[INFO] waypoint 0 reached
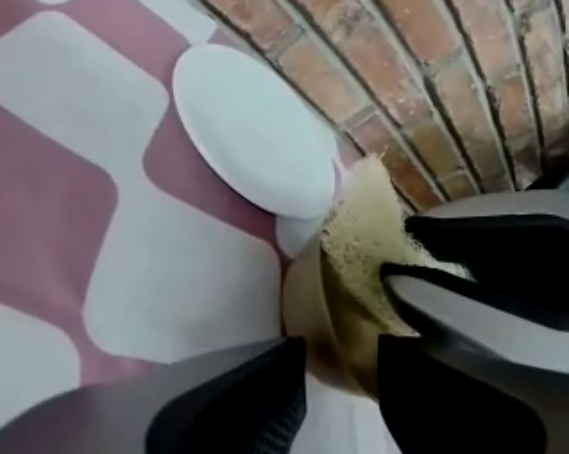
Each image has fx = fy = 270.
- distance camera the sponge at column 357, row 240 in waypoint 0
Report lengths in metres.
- 0.113 metres.
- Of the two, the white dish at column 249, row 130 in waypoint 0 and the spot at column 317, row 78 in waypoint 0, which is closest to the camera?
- The white dish at column 249, row 130 in waypoint 0.
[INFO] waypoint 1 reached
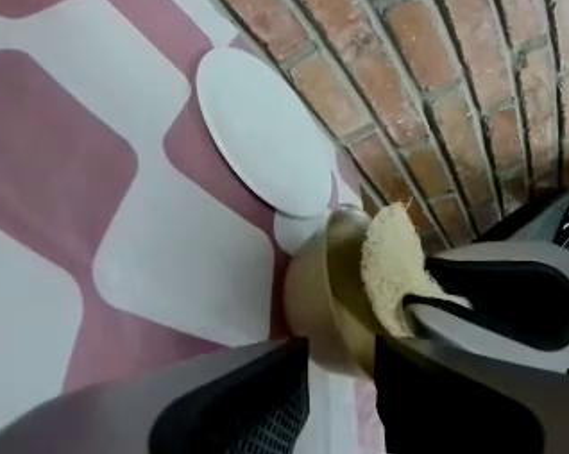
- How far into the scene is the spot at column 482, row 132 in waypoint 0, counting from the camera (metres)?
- 0.305 metres.
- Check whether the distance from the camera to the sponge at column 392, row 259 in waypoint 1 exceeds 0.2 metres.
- No.
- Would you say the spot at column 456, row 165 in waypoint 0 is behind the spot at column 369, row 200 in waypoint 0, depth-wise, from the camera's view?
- Yes.
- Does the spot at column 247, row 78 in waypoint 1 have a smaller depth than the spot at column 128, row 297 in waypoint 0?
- No.
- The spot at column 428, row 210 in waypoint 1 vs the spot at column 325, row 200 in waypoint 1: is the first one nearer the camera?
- No.
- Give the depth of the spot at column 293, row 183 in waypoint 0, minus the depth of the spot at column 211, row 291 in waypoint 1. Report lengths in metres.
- 0.073 metres.
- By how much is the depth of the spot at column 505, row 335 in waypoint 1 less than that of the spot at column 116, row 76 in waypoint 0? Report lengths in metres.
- 0.034 metres.
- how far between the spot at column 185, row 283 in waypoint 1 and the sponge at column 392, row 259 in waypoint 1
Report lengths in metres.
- 0.107 metres.
